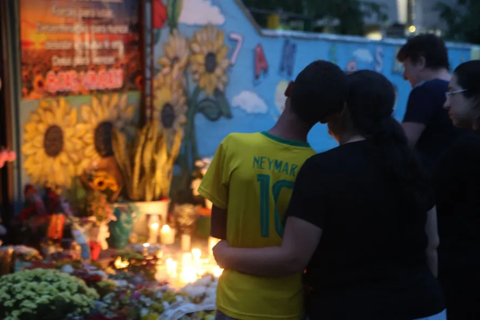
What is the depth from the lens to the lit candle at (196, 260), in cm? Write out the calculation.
Opposite edges: (195, 248), (198, 268)
Real size across the view: about 17.4 cm
Size in the image = sqrt((198 - 195)^2 + (268 - 248)^2) = 20 px
Focal length: about 700 px
Distance = focal length * real size / size in the image = 700 * 17.4 / 20 = 609.0 cm
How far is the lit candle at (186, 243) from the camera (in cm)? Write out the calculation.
Opposite edges: (185, 233), (185, 251)
Real size across the view: about 16.7 cm
Size in the image = 251 - 233 = 18 px
Distance = focal length * real size / size in the image = 700 * 16.7 / 18 = 649.4 cm
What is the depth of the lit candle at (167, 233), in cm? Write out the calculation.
Opposite edges: (167, 224), (167, 244)
Real size across the view: about 19.6 cm
Size in the image = 244 - 224 = 20 px
Distance = focal length * real size / size in the image = 700 * 19.6 / 20 = 686.0 cm
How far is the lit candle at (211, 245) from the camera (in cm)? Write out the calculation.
Opposite edges: (218, 238), (209, 257)
Real size across the view: about 18.1 cm
Size in the image = sqrt((218 - 209)^2 + (257 - 238)^2) = 21 px
Distance = focal length * real size / size in the image = 700 * 18.1 / 21 = 603.3 cm
